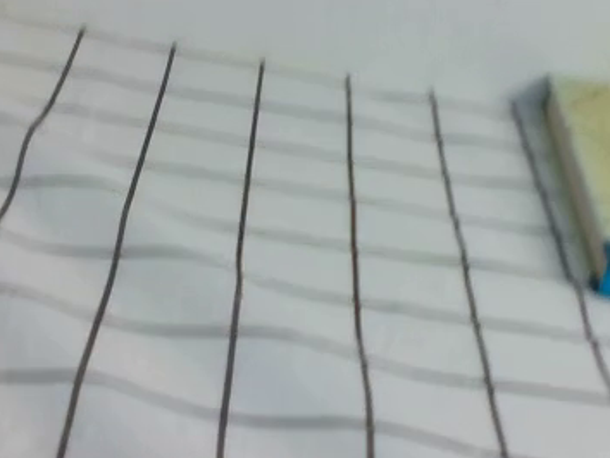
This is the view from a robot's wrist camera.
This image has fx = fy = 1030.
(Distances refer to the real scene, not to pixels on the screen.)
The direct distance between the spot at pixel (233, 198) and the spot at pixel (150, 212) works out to 0.041 m.
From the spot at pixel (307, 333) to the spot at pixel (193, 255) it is 0.056 m.
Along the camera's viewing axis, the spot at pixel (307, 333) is 0.388 m out.
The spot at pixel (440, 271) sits 0.446 m from the camera.
